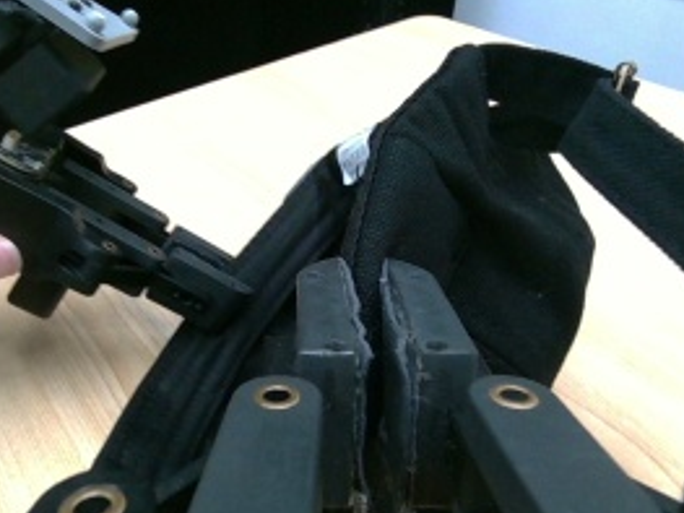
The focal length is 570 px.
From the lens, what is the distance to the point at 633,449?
0.732 ft

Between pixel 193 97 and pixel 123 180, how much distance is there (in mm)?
243

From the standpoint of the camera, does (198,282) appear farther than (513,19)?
No

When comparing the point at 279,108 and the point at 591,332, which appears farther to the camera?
the point at 279,108

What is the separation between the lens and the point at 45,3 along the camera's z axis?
17.2cm

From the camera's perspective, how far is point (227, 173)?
376 millimetres

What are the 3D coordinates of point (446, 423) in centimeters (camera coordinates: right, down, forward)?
(1.4, 2.3, 7.7)

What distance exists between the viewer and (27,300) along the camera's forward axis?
209 millimetres

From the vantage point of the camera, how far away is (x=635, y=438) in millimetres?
227

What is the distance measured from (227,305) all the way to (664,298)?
0.215m

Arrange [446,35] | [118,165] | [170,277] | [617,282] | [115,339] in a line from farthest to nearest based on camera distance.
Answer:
[446,35] → [118,165] → [617,282] → [115,339] → [170,277]

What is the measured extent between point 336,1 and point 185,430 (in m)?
1.093

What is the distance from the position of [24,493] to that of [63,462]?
0.055ft

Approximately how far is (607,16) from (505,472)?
56.64 inches

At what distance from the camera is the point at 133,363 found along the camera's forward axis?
9.94 inches

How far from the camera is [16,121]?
188 millimetres

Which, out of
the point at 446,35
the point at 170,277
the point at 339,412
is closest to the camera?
the point at 339,412

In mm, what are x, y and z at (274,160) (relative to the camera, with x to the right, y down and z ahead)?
(-47, -66, 390)

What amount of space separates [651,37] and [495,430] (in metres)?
1.426

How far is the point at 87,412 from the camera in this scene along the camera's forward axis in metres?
0.232

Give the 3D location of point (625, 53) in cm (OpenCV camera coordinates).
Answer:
(62.2, -44.7, 128.6)

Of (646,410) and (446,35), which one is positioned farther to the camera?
(446,35)

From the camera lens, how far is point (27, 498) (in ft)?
0.664
